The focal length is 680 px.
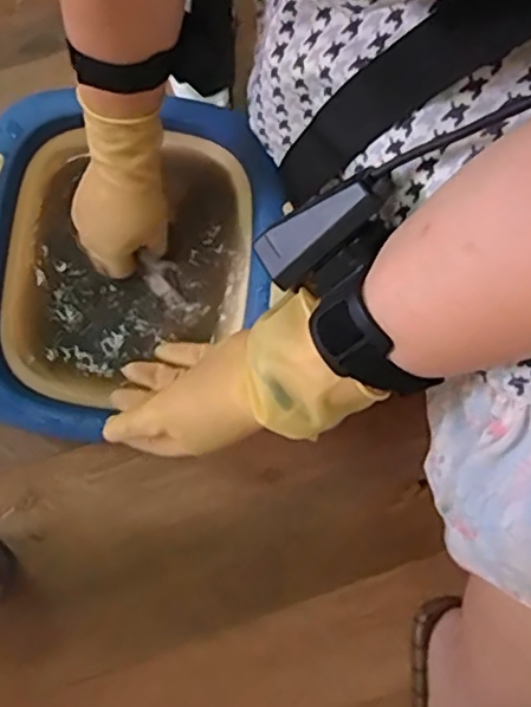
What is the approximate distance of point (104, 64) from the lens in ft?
1.294

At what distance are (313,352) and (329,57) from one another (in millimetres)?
144

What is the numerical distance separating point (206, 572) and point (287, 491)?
0.104 m

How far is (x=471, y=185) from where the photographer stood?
265mm

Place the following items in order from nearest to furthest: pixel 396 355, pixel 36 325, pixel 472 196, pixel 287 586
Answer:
pixel 472 196, pixel 396 355, pixel 36 325, pixel 287 586

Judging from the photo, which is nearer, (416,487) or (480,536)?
(480,536)

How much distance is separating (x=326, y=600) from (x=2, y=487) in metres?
0.313

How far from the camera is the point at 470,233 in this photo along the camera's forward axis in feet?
0.832

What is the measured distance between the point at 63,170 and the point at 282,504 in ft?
1.214

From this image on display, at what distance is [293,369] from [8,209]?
35.5 centimetres

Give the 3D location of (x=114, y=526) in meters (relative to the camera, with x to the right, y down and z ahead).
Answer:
(-0.142, 0.158, 0.653)

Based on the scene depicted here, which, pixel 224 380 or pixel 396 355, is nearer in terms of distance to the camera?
pixel 396 355

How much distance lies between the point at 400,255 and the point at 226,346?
0.401 feet

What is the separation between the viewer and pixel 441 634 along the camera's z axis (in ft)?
2.119

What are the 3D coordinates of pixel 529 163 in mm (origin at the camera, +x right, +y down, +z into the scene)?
(94, -68, 245)

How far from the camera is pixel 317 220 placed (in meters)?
0.315

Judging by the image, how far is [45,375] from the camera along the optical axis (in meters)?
0.595

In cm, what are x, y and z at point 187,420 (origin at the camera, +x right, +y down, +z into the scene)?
(-4.3, 3.5, 37.9)

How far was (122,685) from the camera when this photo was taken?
2.133 feet

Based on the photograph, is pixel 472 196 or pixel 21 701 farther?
pixel 21 701

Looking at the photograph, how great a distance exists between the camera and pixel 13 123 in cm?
55.4

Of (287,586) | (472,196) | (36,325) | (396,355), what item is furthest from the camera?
(287,586)

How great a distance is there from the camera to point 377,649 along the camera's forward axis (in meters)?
0.644
